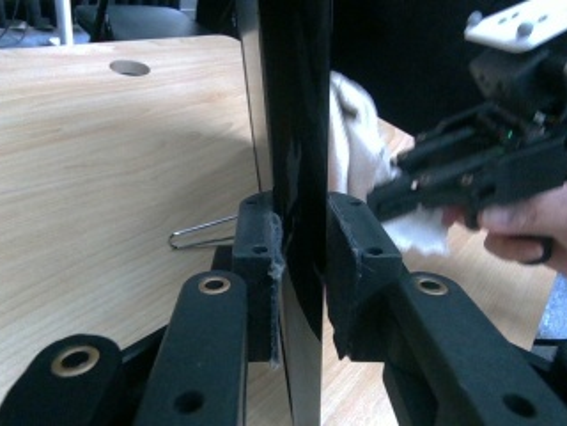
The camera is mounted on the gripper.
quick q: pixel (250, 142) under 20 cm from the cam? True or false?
false

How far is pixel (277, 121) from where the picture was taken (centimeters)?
7.7 cm

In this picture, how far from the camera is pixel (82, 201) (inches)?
11.2 in

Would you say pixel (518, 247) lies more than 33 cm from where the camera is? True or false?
false

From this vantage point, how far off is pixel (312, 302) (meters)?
0.094 m

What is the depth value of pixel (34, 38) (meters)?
1.769 m

